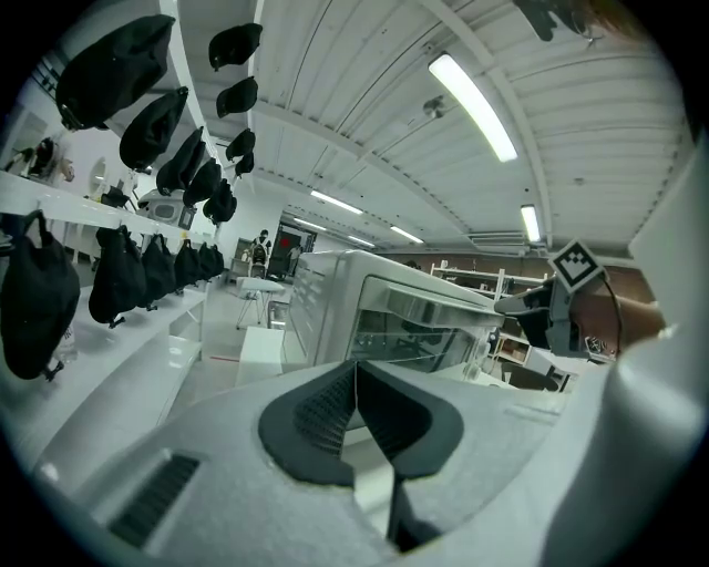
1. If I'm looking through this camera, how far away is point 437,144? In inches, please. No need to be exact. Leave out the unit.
65
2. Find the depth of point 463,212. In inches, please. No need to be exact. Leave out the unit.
119
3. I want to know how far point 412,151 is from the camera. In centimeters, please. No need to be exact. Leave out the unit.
192
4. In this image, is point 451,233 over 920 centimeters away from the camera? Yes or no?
no
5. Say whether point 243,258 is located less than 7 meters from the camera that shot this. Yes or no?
yes
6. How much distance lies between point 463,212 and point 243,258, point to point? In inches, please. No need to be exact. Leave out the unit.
211
